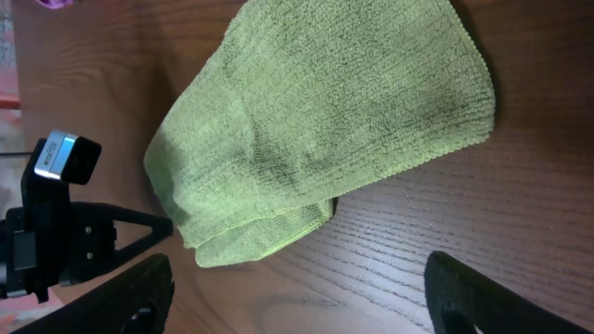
Per the wrist feed, pointing the jaws at the cloth near 339,92 needs a move up.
The cloth near 339,92 lies ahead of the gripper tips, along the gripper axis, by 0.108 m.
To bring the tool in line with the cloth near 339,92, nudge it right.
